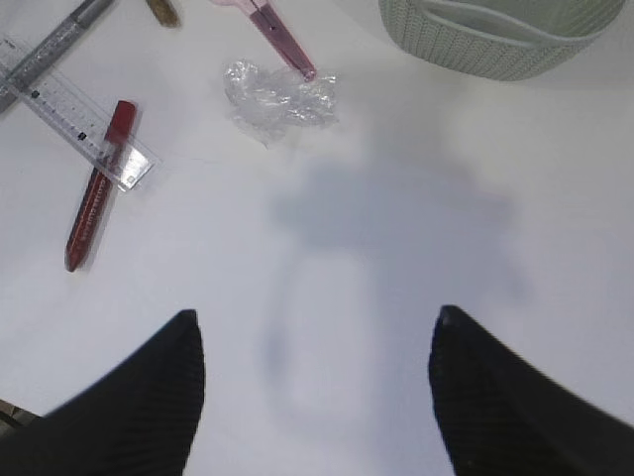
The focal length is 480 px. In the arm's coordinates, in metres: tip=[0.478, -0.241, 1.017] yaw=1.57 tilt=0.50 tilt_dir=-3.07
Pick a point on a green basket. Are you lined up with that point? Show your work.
Green basket: pixel (495, 41)
Spot straight below the gripper: (320, 278)
Offset right in the picture: about 0.108 m
Offset up in the picture: about 0.146 m
Picture right, in the arm's axes = (cos(yaw), sin(yaw)) = (cos(1.57), sin(1.57)) = (0.001, 1.000)
Picture up, in the arm's axes = (-sin(yaw), cos(yaw)) = (-1.000, 0.001)
Move = offset right * picture right + offset up * picture up = 0.108 * (0.001, 1.000) + 0.146 * (-1.000, 0.001) = (-0.146, 0.108) m
New position = tip + move = (0.478, -0.241) + (-0.146, 0.108) = (0.332, -0.133) m
Distance to move = sqrt((-0.146)^2 + 0.108^2) = 0.182 m
Lined up (within 0.02 m)? 0.182 >= 0.02, so no
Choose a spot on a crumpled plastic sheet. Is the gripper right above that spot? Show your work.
Crumpled plastic sheet: pixel (278, 94)
Spot straight below the gripper: (320, 278)
Offset right in the picture: about -0.031 m
Offset up in the picture: about 0.140 m
Picture right, in the arm's axes = (cos(yaw), sin(yaw)) = (cos(1.57), sin(1.57)) = (0.001, 1.000)
Picture up, in the arm's axes = (-sin(yaw), cos(yaw)) = (-1.000, 0.001)
Move = offset right * picture right + offset up * picture up = -0.031 * (0.001, 1.000) + 0.140 * (-1.000, 0.001) = (-0.140, -0.031) m
New position = tip + move = (0.478, -0.241) + (-0.140, -0.031) = (0.338, -0.272) m
Distance to move = sqrt((-0.140)^2 + (-0.031)^2) = 0.143 m
Lined up (within 0.02 m)? 0.143 >= 0.02, so no
